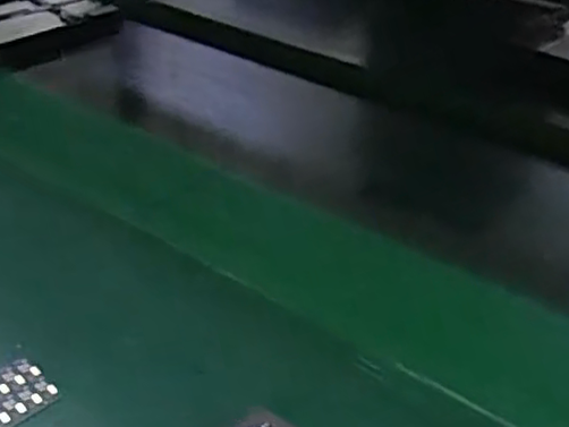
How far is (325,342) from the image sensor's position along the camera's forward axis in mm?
442

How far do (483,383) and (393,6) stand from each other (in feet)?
2.541

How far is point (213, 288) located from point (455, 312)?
15.6cm

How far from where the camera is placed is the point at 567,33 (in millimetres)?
826

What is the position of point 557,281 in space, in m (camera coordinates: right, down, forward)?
(0.179, 0.046, 0.491)

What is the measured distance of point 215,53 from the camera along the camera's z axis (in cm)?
87.0

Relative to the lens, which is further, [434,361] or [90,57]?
[90,57]

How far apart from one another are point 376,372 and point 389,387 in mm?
12

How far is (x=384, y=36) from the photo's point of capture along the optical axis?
108.9cm

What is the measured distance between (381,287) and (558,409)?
0.413 ft

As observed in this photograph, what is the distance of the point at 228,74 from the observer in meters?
0.843

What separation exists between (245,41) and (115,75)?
0.160 meters

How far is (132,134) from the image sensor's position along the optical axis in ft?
2.203

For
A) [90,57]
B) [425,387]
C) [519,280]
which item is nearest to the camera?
[425,387]

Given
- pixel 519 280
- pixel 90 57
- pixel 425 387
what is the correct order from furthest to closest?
pixel 90 57 → pixel 519 280 → pixel 425 387

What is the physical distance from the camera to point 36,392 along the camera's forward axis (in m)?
0.407

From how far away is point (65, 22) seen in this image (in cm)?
89.6

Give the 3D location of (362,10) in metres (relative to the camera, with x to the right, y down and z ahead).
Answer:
(0.110, -0.288, 1.116)

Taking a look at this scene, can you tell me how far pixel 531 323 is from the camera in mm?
455

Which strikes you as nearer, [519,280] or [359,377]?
[359,377]

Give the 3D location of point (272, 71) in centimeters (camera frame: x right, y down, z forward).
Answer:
(-1.4, -14.8, 81.4)

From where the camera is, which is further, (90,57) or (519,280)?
(90,57)

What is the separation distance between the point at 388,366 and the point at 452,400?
4.1 cm
